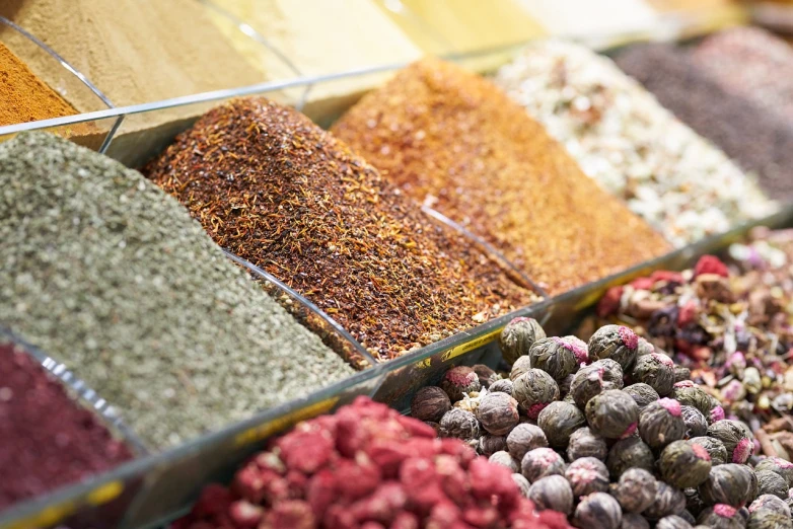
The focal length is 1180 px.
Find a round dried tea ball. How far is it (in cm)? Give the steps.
Pixel: (685, 464)
Endpoints: (658, 462), (710, 466)
Size in the image = sqrt((710 - 658)**2 + (466 - 462)**2) = 52 px
True size ~ 2.1 cm
Depth = focal length * true size / size in the image = 1180 * 2.1 / 52 = 47.7 cm
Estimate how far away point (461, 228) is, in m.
0.62
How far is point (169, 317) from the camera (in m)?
0.46
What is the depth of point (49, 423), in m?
0.42
